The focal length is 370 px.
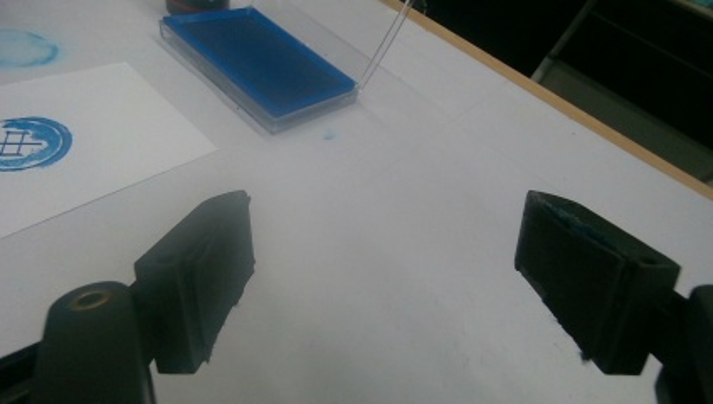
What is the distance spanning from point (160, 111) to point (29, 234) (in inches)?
4.07

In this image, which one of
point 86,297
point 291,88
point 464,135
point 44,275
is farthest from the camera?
point 464,135

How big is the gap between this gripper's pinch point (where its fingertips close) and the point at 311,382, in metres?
0.08

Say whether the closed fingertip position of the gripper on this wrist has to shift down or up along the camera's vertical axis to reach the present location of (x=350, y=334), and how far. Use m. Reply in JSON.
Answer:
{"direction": "down", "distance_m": 0.055}

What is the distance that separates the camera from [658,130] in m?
1.41

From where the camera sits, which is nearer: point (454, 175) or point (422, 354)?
point (422, 354)

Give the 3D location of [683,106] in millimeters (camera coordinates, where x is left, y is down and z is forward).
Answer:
(-1201, -348, 1331)

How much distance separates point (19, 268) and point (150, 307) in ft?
0.43

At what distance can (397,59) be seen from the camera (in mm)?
378

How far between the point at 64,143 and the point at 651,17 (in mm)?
1706

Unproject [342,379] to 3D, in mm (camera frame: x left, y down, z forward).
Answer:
(6, 76, 155)

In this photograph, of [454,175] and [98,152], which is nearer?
[98,152]

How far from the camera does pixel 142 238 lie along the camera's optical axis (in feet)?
0.56

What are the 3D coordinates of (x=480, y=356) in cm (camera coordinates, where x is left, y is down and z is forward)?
(-6.2, 7.6, 18.0)

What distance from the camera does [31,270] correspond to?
150 mm

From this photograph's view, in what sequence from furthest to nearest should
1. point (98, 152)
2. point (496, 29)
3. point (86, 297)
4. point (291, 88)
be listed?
point (496, 29) → point (291, 88) → point (98, 152) → point (86, 297)

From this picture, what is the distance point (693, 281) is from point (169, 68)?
1.357ft

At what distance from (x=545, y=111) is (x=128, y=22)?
15.81 inches

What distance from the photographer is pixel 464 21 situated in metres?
1.66

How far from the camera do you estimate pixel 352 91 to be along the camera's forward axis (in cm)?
28.7

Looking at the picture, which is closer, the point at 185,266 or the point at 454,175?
the point at 185,266

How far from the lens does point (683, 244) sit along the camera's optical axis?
0.30m

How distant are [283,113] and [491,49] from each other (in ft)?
5.46

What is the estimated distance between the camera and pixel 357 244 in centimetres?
20.5

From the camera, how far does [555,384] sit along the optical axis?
0.596 ft

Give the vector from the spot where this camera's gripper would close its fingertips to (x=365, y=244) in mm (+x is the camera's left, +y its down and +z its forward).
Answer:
(3, 18, 94)

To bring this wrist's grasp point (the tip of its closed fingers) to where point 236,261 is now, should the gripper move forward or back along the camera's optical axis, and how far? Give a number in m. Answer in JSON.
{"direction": "back", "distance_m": 0.024}
